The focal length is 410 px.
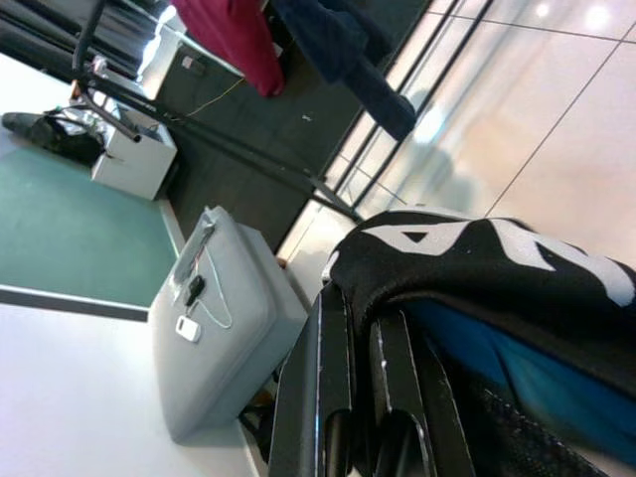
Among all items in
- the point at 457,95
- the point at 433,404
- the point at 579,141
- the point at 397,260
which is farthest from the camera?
the point at 457,95

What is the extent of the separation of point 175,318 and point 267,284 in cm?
34.9

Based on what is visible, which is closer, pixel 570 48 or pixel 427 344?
pixel 427 344

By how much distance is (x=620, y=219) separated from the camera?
2.629 feet

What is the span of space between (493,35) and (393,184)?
0.484 meters

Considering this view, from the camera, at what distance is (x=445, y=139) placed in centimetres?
110.1

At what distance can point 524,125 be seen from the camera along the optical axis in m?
0.973

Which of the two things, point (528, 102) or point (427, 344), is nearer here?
point (427, 344)

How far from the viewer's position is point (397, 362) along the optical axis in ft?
0.230

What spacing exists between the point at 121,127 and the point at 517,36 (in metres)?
0.986

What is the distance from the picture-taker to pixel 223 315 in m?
1.022

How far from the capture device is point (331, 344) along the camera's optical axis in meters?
0.075

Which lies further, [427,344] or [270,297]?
[270,297]

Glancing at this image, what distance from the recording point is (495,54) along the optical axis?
107.6cm

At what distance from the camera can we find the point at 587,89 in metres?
0.902

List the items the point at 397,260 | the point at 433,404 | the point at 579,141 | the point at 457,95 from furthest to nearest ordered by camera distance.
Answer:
the point at 457,95
the point at 579,141
the point at 397,260
the point at 433,404

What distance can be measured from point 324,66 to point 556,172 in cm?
56.7

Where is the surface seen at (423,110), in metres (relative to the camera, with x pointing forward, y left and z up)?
(1.176, -0.297, 0.373)

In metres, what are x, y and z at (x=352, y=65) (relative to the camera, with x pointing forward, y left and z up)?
(0.841, -0.063, 0.363)

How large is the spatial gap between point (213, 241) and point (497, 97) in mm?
868

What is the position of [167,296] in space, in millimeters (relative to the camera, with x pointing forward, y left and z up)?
(1287, 495, -187)

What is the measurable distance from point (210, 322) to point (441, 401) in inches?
41.29

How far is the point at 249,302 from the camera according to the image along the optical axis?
3.236ft
